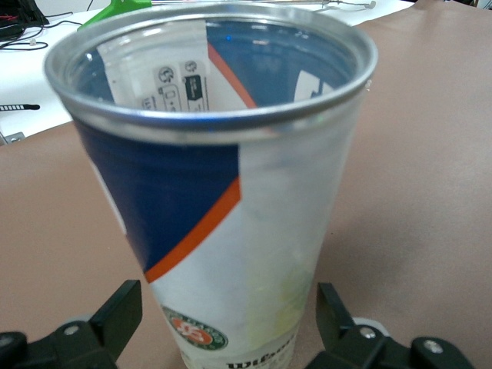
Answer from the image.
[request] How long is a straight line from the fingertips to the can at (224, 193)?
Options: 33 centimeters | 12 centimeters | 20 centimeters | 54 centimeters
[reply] 12 centimeters
